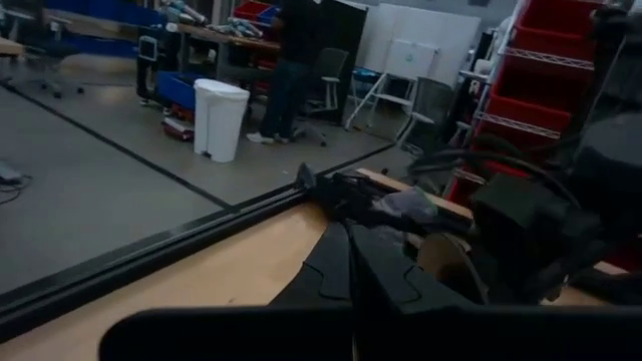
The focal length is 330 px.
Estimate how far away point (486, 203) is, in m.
0.241
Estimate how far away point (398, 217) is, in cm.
57.0
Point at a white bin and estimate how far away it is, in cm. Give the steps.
Position in the image: (222, 98)
Opposite edges: (196, 116), (240, 126)
Apparent size = sqrt((240 - 196)^2 + (126 - 116)^2) = 45 px
Physical size ≈ 36.7 cm
Depth = focal length * physical size / apparent size = 330 * 36.7 / 45 = 269.1 cm
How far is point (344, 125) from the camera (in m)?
5.054
